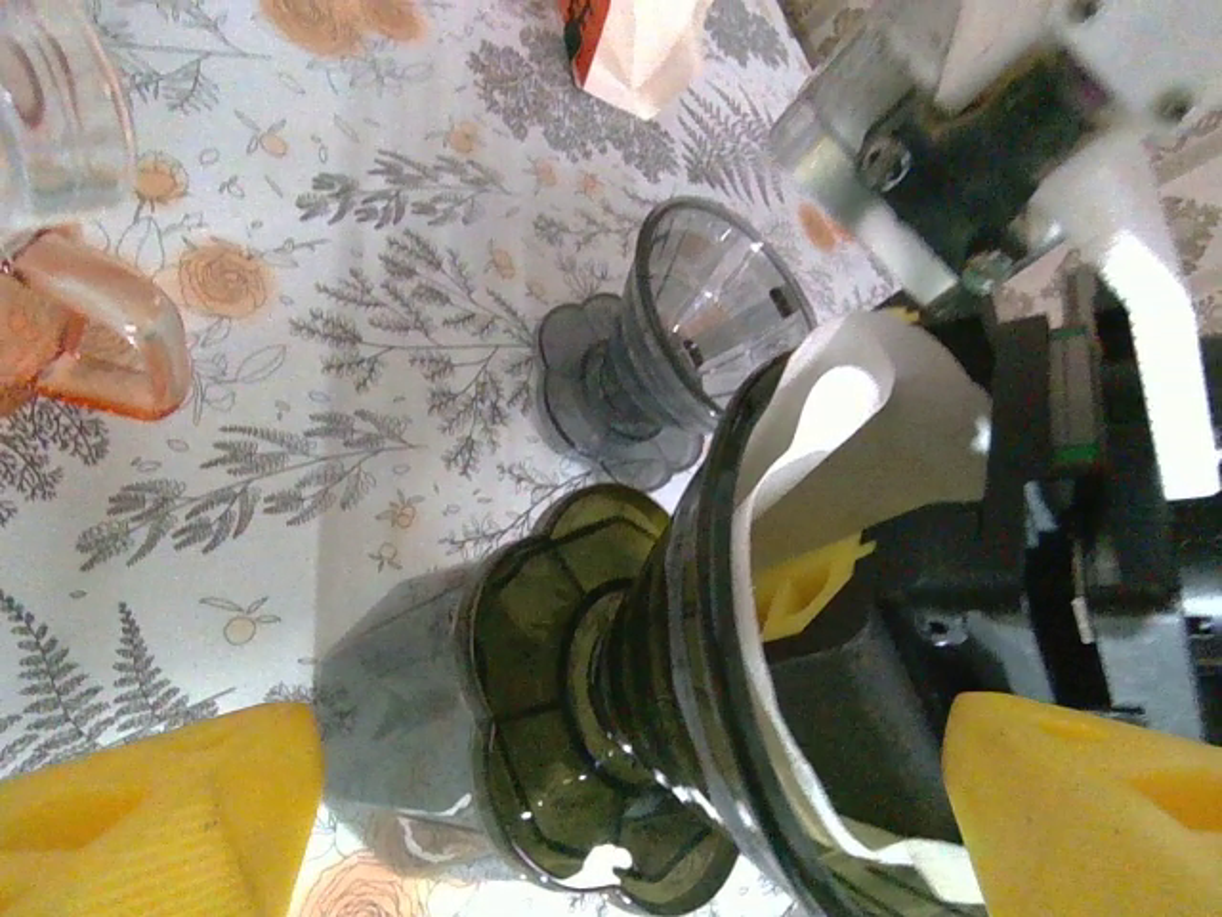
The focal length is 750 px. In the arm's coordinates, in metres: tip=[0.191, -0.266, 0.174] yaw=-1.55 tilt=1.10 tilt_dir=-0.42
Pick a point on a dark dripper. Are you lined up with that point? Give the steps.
Dark dripper: pixel (611, 746)
Spot straight below the gripper: (259, 797)
Error right in the image ≈ 0.043 m
Error up in the image ≈ 0.007 m
Image right, in the arm's axes = (cos(yaw), sin(yaw)) = (cos(-1.55), sin(-1.55)) = (0.021, -1.000)
Image up, in the arm's axes = (-sin(yaw), cos(yaw)) = (1.000, 0.021)
Move = error right × image right + error up × image up = 0.043 × (0.021, -1.000) + 0.007 × (1.000, 0.021) = (0.008, -0.043) m
Target = tip + move = (0.191, -0.266) + (0.008, -0.043) = (0.199, -0.309) m
Length of the move = √(0.008² + (-0.043)²) = 0.044 m
Lined up (within 0.02 m)? 0.044 ≥ 0.02, so no
